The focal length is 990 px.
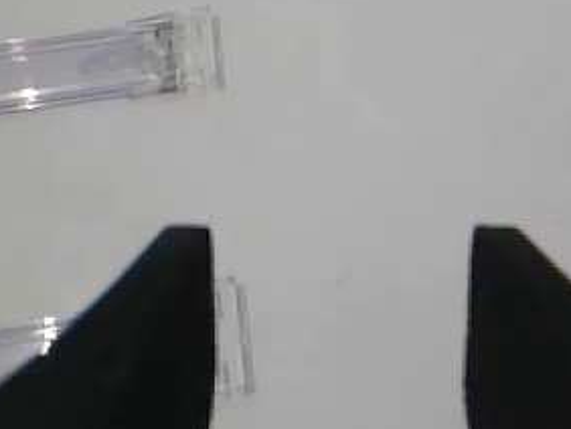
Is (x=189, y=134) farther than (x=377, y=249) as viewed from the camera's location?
Yes

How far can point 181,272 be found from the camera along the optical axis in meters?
0.105

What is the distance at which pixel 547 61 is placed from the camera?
0.389 meters

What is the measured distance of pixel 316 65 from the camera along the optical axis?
1.308 ft

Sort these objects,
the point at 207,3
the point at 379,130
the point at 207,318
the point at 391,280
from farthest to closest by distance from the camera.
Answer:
the point at 207,3 → the point at 379,130 → the point at 391,280 → the point at 207,318

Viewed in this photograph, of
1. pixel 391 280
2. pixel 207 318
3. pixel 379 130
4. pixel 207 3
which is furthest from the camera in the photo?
pixel 207 3

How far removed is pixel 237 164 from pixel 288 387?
8.9cm

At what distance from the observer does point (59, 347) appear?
0.302 feet

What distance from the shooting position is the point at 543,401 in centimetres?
8.8

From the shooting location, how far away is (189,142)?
0.386 metres

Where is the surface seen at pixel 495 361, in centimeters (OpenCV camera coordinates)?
(2.2, 1.5, 10.6)

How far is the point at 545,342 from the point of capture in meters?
0.090

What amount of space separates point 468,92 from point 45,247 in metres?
0.171

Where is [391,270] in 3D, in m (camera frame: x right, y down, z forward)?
(0.038, 0.020, 0.353)

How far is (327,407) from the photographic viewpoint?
33.2cm

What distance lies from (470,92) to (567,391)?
31.4 centimetres

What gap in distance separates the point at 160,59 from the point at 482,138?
0.444 feet

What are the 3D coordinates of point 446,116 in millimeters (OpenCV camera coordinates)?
(63, -38, 382)

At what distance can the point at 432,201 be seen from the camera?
364 millimetres

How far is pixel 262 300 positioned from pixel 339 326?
0.029m

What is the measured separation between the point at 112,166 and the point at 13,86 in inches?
2.36

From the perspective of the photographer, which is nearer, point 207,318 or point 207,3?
point 207,318

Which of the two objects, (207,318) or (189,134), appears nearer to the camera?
(207,318)
